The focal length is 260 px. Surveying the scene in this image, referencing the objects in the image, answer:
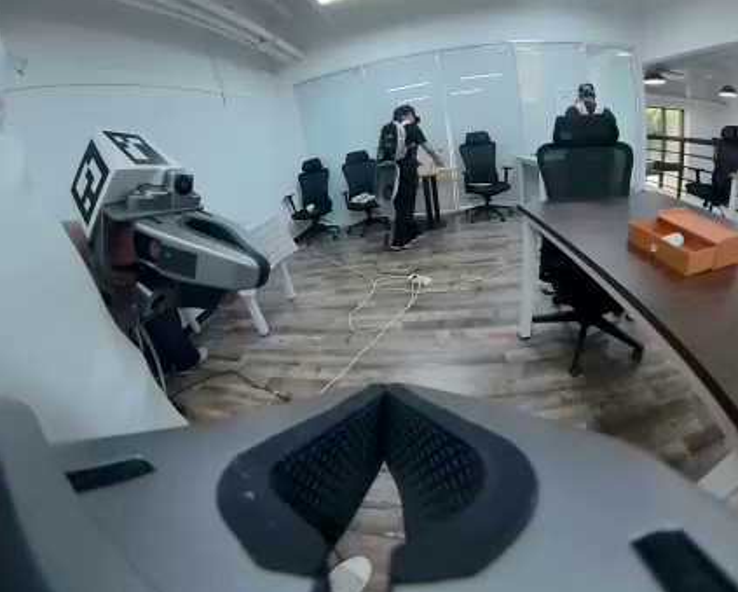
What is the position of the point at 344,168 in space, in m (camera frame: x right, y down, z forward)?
(-0.369, -1.838, 3.527)

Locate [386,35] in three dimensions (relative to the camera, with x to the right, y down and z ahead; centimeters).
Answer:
(20.3, -356.2, 260.2)

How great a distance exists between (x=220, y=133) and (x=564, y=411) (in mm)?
3698

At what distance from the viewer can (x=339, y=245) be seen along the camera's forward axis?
11.225 feet

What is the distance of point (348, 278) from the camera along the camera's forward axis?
252.9cm

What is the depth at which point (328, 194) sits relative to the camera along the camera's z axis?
3.884 meters

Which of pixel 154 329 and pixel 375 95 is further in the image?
pixel 375 95

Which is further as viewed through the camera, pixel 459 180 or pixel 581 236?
pixel 459 180

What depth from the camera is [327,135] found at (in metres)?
3.516

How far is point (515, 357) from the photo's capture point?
1305 mm

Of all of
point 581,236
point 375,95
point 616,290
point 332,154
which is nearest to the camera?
point 616,290

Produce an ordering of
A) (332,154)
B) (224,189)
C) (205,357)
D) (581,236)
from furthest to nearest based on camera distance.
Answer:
(332,154) > (224,189) > (205,357) > (581,236)

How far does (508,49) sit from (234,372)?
15.766 ft

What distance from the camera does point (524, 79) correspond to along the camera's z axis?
2.556 m

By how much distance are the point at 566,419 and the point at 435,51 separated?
166.00 inches

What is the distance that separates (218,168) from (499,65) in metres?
3.872

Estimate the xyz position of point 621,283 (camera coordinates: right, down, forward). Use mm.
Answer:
(557, -9, 443)

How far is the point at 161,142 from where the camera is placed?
1.799 meters

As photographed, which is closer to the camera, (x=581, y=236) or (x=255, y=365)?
(x=581, y=236)

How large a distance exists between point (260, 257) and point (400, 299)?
6.188ft

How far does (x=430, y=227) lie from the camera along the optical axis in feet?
10.903

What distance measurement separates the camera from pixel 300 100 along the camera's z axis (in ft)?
10.844

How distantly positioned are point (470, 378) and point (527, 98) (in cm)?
382.9
